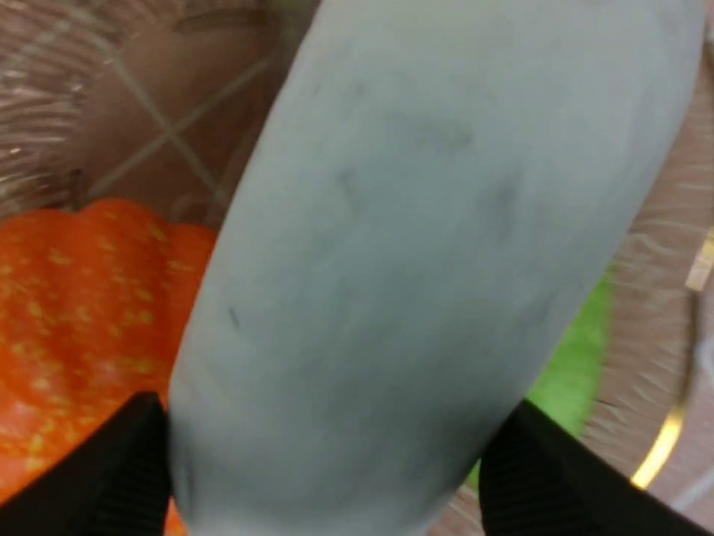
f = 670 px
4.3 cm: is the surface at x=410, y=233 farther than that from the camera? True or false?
true
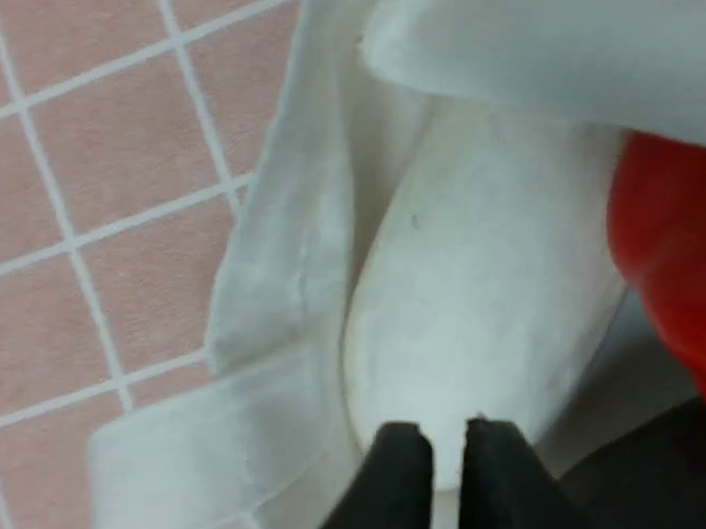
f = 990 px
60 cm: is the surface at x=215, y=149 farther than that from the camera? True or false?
false
